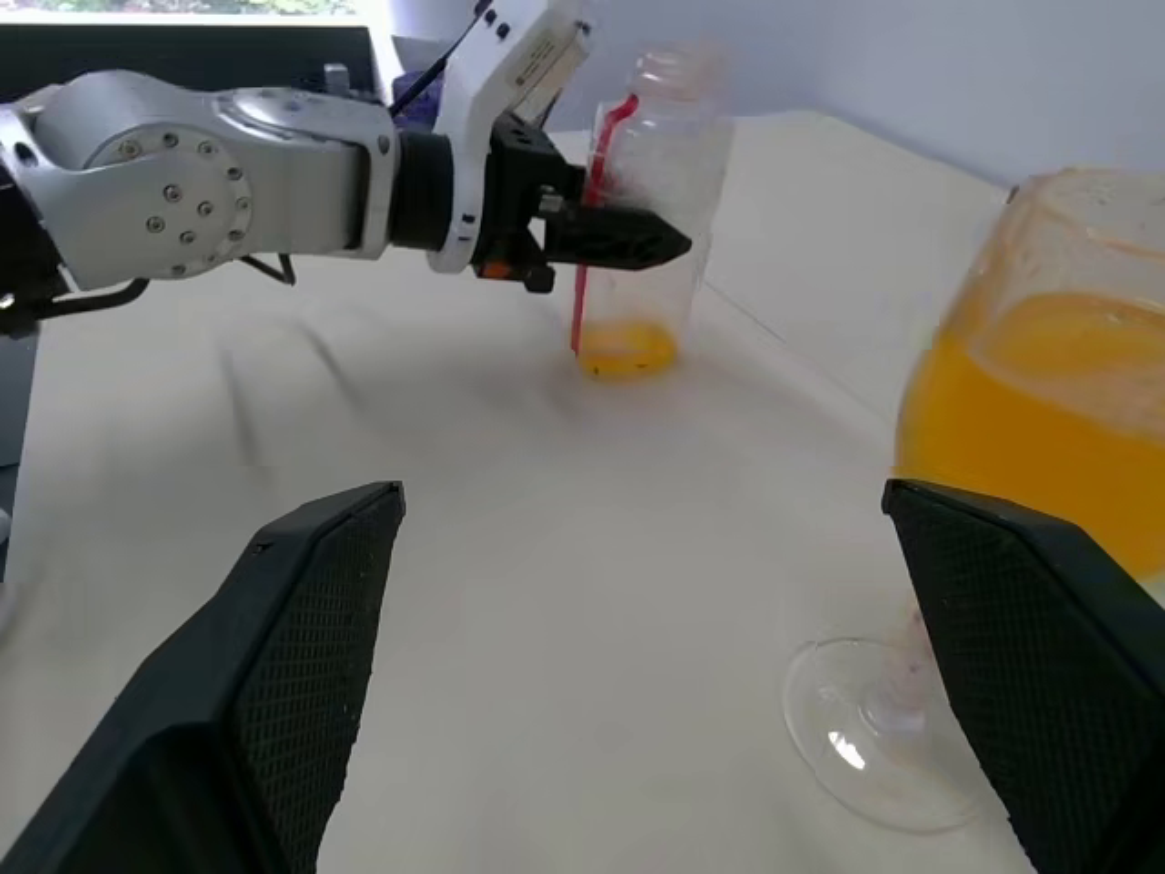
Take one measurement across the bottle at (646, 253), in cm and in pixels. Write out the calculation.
Actual size ≈ 16.2 cm
Edges: (630, 377), (674, 45)
Size in the image = √((674 − 630)² + (377 − 45)²) = 335 px
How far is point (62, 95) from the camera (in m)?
0.236
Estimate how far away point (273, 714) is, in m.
0.063
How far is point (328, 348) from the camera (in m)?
0.381
